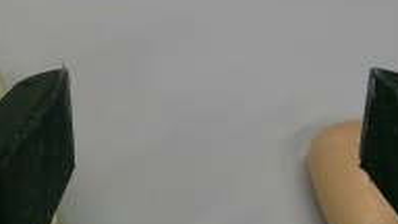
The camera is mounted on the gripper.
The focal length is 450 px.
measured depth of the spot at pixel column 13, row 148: 0.07 m
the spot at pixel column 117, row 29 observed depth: 0.26 m
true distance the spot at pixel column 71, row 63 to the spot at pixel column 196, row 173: 0.09 m
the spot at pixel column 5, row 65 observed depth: 0.23 m
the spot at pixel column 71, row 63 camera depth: 0.24 m
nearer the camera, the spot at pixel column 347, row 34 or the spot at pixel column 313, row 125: the spot at pixel column 313, row 125
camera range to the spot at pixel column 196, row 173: 0.21 m
